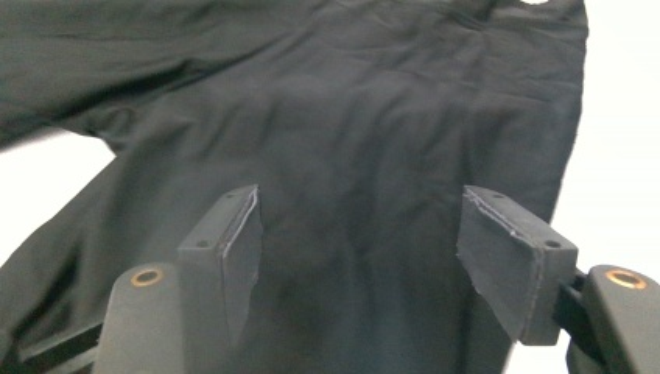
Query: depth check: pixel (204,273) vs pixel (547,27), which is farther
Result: Pixel (547,27)
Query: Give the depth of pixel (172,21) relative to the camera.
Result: 22.4 cm
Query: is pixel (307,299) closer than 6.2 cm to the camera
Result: No
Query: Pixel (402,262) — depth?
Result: 13.3 cm
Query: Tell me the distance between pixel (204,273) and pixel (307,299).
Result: 6.9 cm
